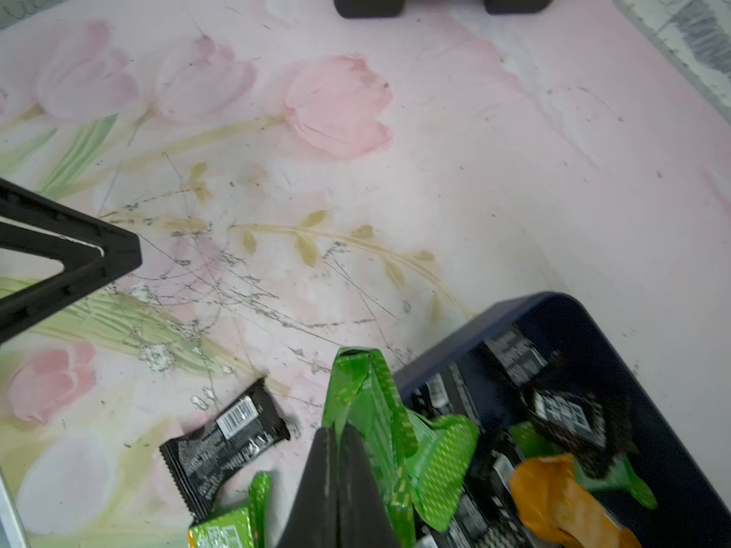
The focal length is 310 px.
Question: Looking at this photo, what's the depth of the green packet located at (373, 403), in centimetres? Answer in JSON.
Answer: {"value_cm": 11.5}

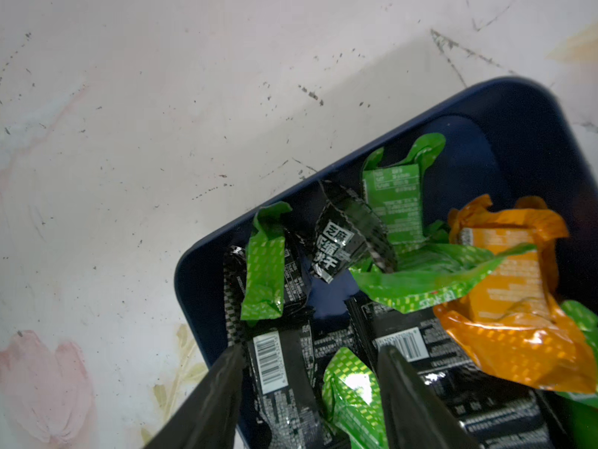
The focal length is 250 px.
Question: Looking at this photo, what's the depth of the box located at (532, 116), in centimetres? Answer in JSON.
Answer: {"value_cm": 10.0}

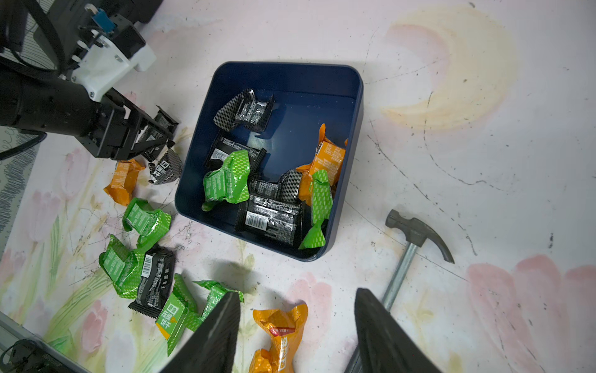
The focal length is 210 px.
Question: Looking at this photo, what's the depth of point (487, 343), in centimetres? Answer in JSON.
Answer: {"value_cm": 18.4}

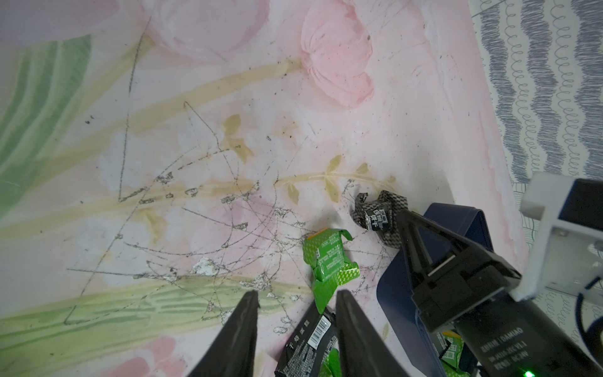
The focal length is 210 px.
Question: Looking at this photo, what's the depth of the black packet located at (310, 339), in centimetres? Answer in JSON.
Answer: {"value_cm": 20.3}

